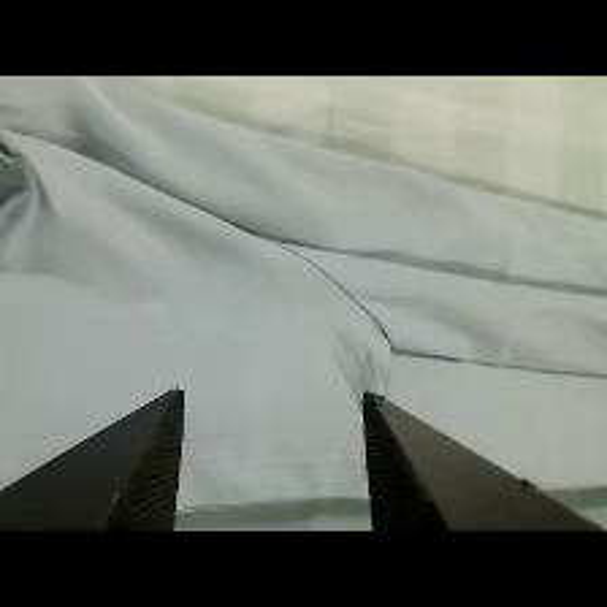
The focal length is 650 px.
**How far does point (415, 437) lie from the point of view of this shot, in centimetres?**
around 9.6 centimetres

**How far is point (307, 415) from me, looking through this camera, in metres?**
around 0.322 metres

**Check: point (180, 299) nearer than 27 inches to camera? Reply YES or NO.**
YES

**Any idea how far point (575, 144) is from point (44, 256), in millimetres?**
around 314 millimetres

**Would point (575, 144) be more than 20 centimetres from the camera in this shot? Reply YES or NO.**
YES

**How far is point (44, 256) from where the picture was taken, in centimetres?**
around 27.0 centimetres

